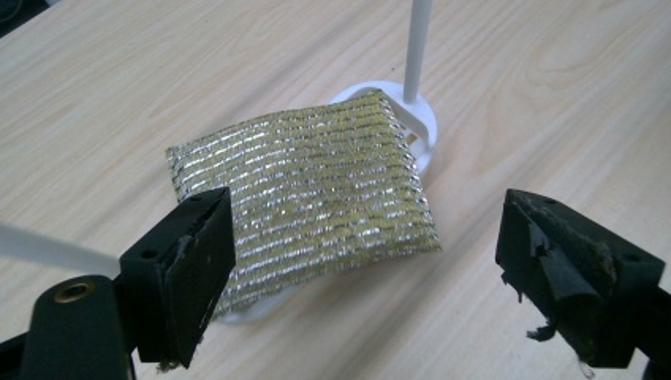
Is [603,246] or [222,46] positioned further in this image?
[222,46]

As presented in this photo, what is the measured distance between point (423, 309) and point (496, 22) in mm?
204

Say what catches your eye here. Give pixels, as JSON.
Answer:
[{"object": "white wire stand", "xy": [415, 48]}]

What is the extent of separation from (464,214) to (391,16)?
0.159 metres

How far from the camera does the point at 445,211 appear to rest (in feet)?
0.637

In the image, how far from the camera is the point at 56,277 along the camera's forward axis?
0.203 meters

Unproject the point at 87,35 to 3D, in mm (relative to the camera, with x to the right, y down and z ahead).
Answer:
(-203, -127, 279)

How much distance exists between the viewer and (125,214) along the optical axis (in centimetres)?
21.4

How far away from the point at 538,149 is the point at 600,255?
159 mm

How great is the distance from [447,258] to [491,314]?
3.4 centimetres

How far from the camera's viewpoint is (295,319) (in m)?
0.181

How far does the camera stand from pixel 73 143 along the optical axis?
0.239 metres

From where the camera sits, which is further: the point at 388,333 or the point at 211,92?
the point at 211,92

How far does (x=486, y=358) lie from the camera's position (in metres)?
0.167

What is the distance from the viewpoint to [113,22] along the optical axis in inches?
11.12

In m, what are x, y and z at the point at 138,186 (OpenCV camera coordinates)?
(-0.128, -0.003, 0.221)

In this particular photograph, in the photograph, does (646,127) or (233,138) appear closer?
(233,138)

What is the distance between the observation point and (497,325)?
0.172 m
